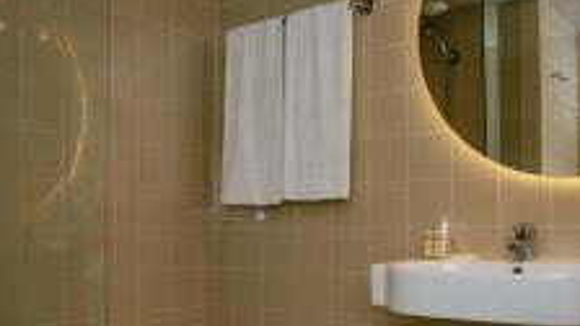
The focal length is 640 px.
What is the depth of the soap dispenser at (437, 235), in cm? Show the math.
Opposite edges: (440, 217), (440, 259)
Real size: about 13.5 cm
Apparent size = 259 - 217 = 42 px
Depth = focal length * real size / apparent size = 640 * 13.5 / 42 = 205.7 cm
